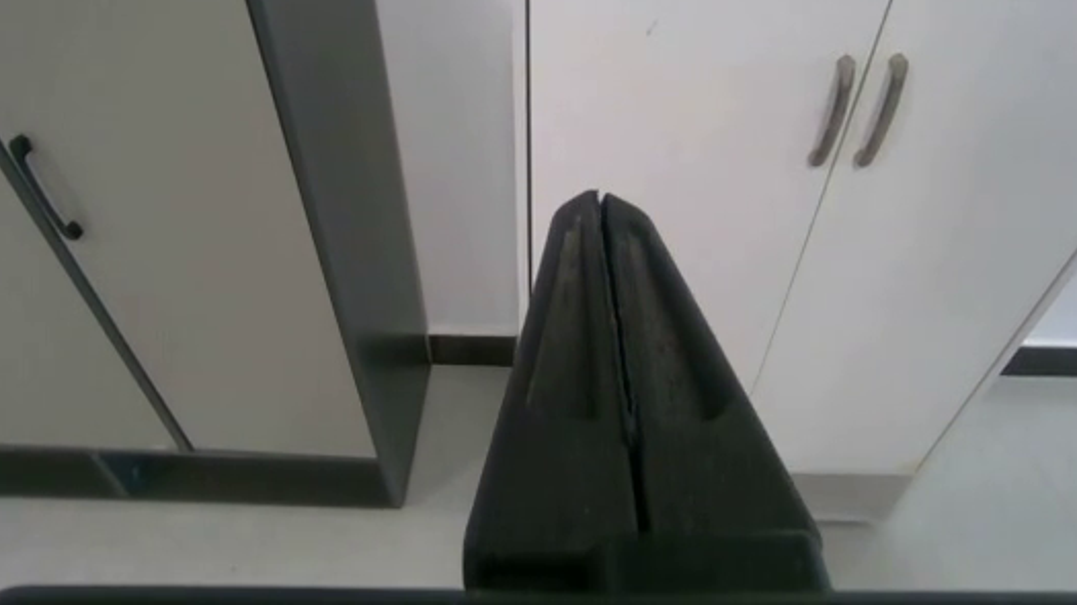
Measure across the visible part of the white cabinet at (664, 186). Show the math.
True size ~ 19.4 cm
Opposite edges: (531, 183), (820, 190)
Apparent size = sqrt((820 - 531)**2 + (190 - 183)**2) = 289 px
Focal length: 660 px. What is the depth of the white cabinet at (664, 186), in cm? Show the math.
Distance = focal length * true size / apparent size = 660 * 19.4 / 289 = 44.3 cm
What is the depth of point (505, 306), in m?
0.849
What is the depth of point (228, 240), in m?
0.497
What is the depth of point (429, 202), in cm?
73.7
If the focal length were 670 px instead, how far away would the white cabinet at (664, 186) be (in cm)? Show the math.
Distance = focal length * true size / apparent size = 670 * 19.4 / 289 = 45.0 cm
